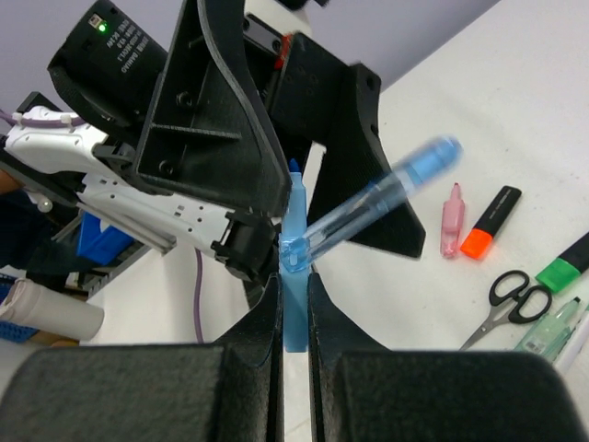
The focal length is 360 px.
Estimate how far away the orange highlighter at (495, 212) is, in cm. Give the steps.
Physical span: about 10.6 cm
Opposite edges: (468, 256), (512, 187)
Span in the image = sqrt((512 - 468)^2 + (256 - 187)^2) = 82 px
Depth = focal length * physical span / span in the image = 360 * 10.6 / 82 = 46.5 cm
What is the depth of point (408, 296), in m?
0.470
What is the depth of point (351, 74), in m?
0.199
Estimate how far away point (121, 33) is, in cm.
20.6
